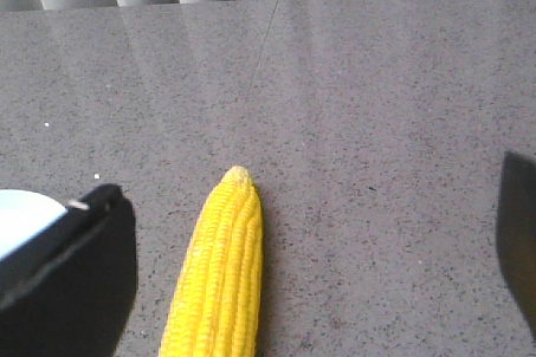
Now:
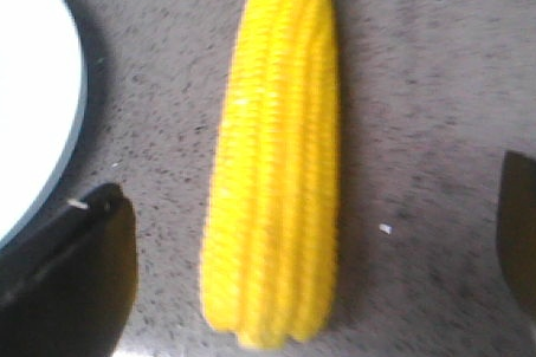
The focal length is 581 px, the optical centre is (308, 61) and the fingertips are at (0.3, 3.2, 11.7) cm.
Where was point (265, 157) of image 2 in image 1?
[211, 280]
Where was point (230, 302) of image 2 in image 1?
out of view
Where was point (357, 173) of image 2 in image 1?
[273, 320]
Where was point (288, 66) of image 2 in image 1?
[230, 231]
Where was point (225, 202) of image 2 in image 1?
[180, 310]
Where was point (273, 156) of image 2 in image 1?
[217, 279]
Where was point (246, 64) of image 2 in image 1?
[202, 232]
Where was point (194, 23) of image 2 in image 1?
[162, 232]
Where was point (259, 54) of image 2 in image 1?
[212, 225]
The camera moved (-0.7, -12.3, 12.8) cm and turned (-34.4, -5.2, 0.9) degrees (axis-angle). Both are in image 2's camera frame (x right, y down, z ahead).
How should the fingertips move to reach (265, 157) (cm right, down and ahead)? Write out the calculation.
Same point in image 1: (211, 280)
Lens distortion: small
Corrected for the turn = (211, 280) rotated by (34.4, 5.2, -0.9) degrees = (269, -81)
Disparity in y = -81 − 157 = -238 px
Pixels from centre = -81 − 61 = -142 px
Depth = (focal length × move down − pixels from centre × move ahead) ÷ disparity = (581 × (-12.3) − (-142) × 12.8) ÷ (-238) = (-7146.3 − (-1817.6)) ÷ (-238) = -5328.7 ÷ (-238) = 22.4 cm
Right of the camera = (x − centre x) × depth ÷ focal length = (265 − 308) × 22.4 ÷ 581 = -1.7 cm
Down from the camera = (y − centre y) × depth ÷ focal length = (157 − 61) × 22.4 ÷ 581 = 3.7 cm
From the fingertips = (right, down, depth) − fingertips = (-1.7, 3.7, 22.4) − (0.3, 3.2, 11.7) = (-2.0, 0.5, 10.7) cm
Is that point where the fingertips would close? no
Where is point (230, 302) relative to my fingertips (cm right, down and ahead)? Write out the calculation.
Same point in image 1: out of view, so can't triangulate
Estimated depth ≈ 20.5 cm
Right of the camera = (x − centre x) × depth ÷ focal length = (230 − 308) × 20.5 ÷ 581 = -2.8 cm
Down from the camera = (y − centre y) × depth ÷ focal length = (302 − 61) × 20.5 ÷ 581 = 8.5 cm
From the fingertips = (right, down, depth) − fingertips = (-2.8, 8.5, 20.5) − (0.3, 3.2, 11.7) = (-3.1, 5.3, 8.8) cm
Is that point where the fingertips would close? no
